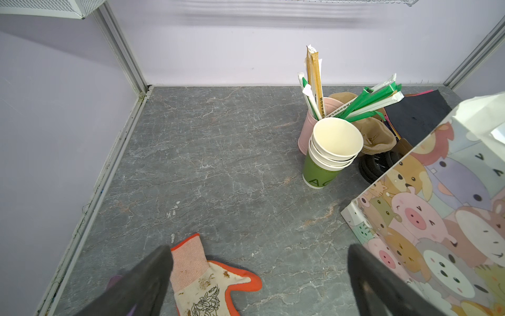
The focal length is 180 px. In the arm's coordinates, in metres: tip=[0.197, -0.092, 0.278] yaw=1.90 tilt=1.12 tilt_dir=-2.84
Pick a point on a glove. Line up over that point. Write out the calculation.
Glove: at (204, 281)
Where the gripper would land: (246, 285)
Error right in the picture ≈ -0.070 m
Error up in the picture ≈ 0.006 m
Picture right, in the arm's axes = (cos(yaw), sin(yaw)) = (cos(1.90), sin(1.90)) = (-0.323, 0.946)
Picture up, in the arm's axes = (-sin(yaw), cos(yaw)) = (-0.946, -0.323)
Move = error right · picture right + error up · picture up = -0.070 · (-0.323, 0.946) + 0.006 · (-0.946, -0.323) = (0.017, -0.068) m
New position = tip + move = (0.197, -0.092) + (0.017, -0.068) = (0.214, -0.160) m
Length of the move = √(0.017² + (-0.068)²) = 0.070 m
Lined up already (within 0.02 m)? 0.070 ≥ 0.02, so no
